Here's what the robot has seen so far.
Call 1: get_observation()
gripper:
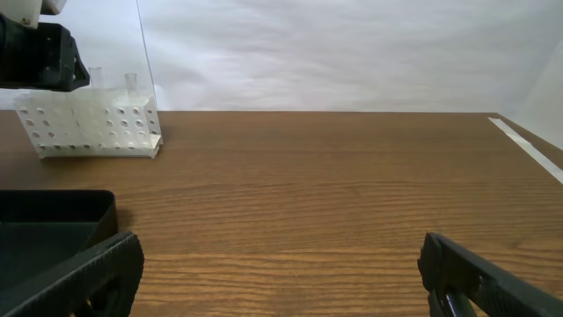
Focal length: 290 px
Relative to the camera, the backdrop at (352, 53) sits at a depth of 58 cm.
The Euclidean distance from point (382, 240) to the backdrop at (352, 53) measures 40 cm.
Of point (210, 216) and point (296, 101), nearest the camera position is point (210, 216).
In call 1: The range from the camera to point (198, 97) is 61 cm.
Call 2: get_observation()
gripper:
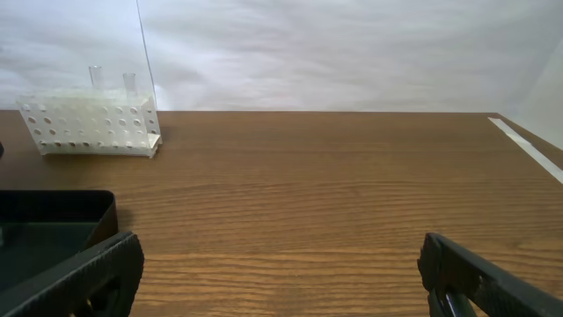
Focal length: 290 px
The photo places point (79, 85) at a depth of 57 cm.
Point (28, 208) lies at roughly 32 cm from the camera.
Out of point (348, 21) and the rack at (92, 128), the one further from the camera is point (348, 21).
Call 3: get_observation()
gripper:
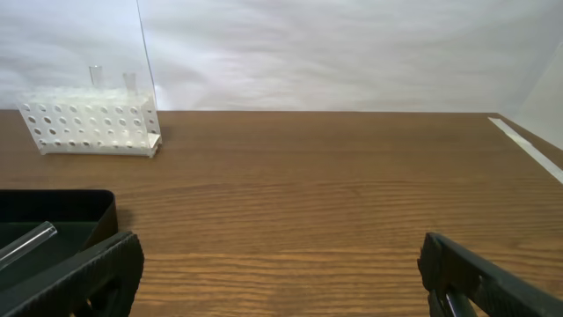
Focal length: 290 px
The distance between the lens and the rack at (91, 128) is 43 cm.
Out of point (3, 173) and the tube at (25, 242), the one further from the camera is point (3, 173).
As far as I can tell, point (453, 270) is 8 cm from the camera.
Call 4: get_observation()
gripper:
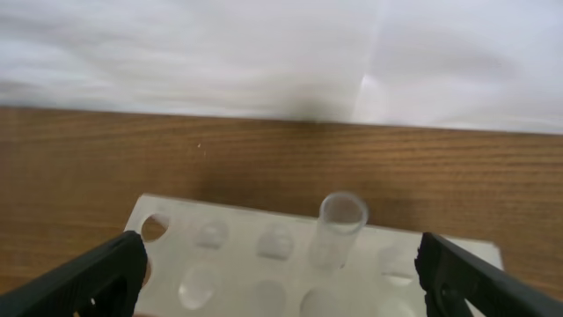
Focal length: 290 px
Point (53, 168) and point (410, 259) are 32 cm apart.
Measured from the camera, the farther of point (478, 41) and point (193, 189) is point (193, 189).
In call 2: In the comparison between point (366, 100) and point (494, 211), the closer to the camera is point (494, 211).
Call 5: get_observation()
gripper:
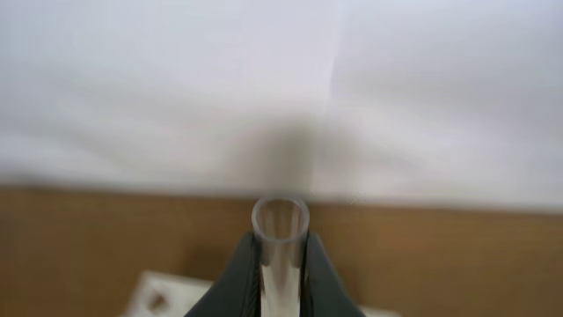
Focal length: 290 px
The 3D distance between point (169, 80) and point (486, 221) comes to 40 cm.
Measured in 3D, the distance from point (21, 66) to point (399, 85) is 32 cm.
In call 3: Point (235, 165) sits 44 cm from the camera.
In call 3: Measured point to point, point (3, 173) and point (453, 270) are 55 cm apart.
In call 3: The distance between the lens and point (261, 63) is 58 cm.
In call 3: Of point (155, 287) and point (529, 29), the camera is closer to point (155, 287).
